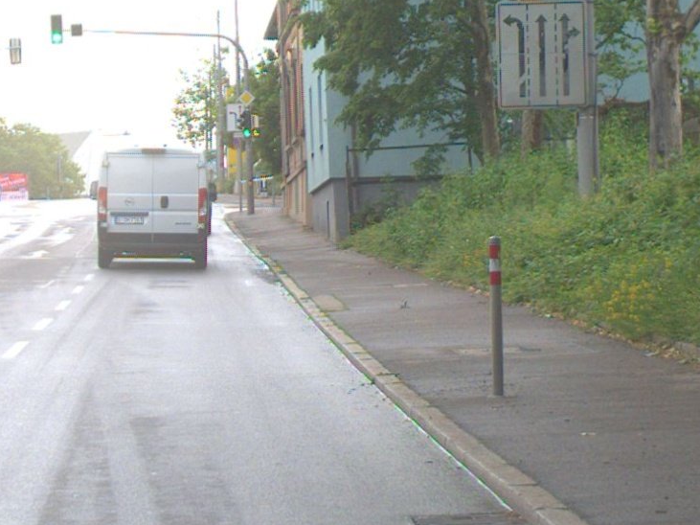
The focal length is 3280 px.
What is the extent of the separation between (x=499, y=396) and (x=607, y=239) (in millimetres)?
12958

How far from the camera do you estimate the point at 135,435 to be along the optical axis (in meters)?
20.4

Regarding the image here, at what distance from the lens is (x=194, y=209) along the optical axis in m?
59.6

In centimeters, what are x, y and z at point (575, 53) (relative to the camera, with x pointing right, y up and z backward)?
(315, 290, -4615)

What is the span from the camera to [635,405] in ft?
69.1

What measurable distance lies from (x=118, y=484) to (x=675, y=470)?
2.84m

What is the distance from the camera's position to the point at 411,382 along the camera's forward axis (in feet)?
79.9

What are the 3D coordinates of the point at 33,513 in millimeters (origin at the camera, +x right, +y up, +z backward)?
(-1539, -1210, -15921)

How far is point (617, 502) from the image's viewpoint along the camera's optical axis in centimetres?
1522

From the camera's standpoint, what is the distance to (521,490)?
16.4m

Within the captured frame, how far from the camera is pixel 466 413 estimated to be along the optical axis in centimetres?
2104

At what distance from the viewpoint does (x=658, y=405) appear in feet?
68.3

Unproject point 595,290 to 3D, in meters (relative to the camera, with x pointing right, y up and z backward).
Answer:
(2.35, -0.27, -31.75)

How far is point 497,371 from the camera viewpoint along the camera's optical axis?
24975mm
